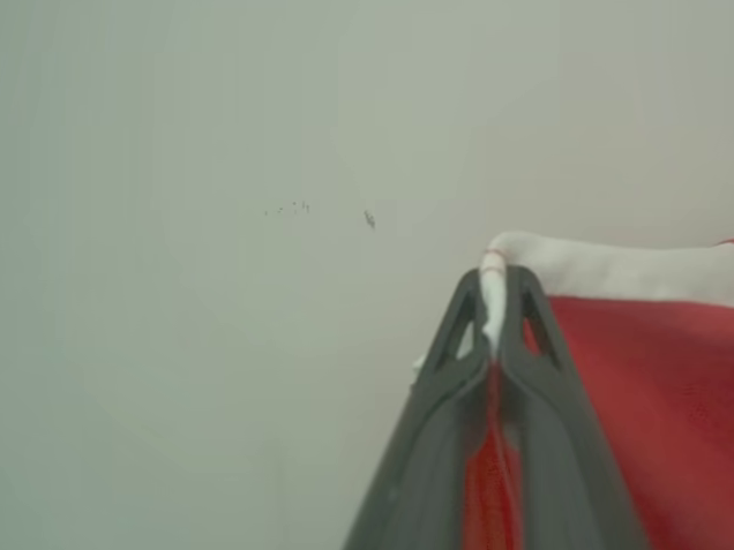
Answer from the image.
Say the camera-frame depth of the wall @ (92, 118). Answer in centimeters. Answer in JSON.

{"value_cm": 29.8}

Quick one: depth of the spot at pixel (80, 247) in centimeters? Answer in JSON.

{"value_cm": 30.5}

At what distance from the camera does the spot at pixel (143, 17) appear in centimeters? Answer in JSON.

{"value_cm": 31.3}

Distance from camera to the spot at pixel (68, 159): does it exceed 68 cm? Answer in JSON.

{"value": false}

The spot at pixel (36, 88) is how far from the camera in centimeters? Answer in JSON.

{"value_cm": 28.5}

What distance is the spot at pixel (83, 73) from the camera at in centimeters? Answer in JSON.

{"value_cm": 29.4}

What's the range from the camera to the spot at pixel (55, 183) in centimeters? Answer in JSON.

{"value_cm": 29.0}

